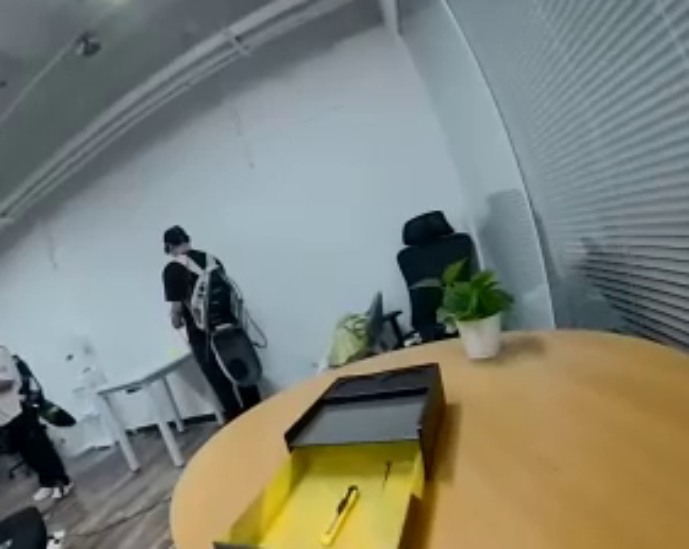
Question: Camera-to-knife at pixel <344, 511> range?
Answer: 0.39 metres.

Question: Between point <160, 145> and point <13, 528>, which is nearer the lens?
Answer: Point <13, 528>.

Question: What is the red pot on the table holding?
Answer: The pot is actually white, and it holds a green leafy plant.

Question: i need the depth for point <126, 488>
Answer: 1.99 metres.

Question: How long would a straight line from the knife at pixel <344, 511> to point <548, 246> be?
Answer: 1.24 metres.

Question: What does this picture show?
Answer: It shows a tilted view of an office-like room with a wooden table holding an open drawer-like box and a potted plant, while two people stand in the background near a white wall.

